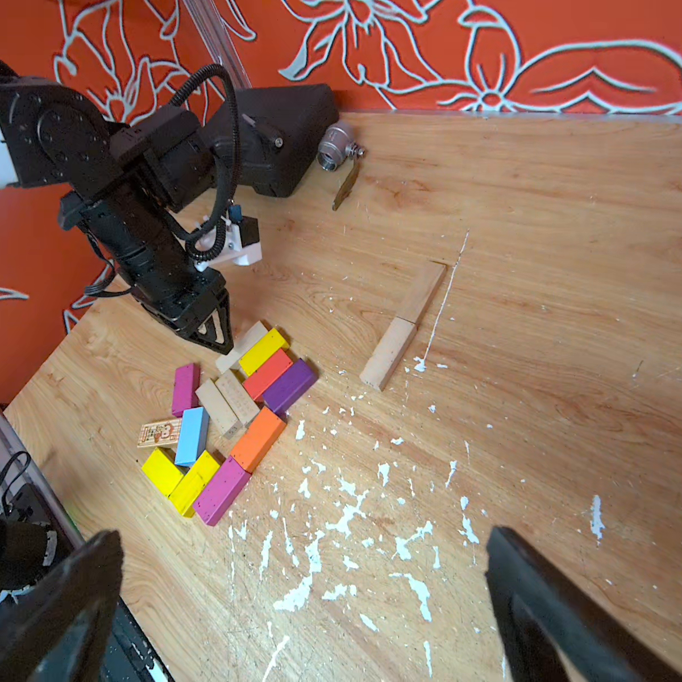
Would shifting the gripper slightly leftward, as seen by the camera, bring it nearer to the orange block seen at column 265, row 429?
[A] no [B] yes
B
Is it false or true that the orange block seen at column 265, row 429 lies on the side of the plain wood block seen at column 390, row 349 opposite the right?
[A] true [B] false
A
If the plain wood block seen at column 390, row 349 were slid right in the camera's view with the gripper held still, would the two get closer?
[A] no [B] yes
A
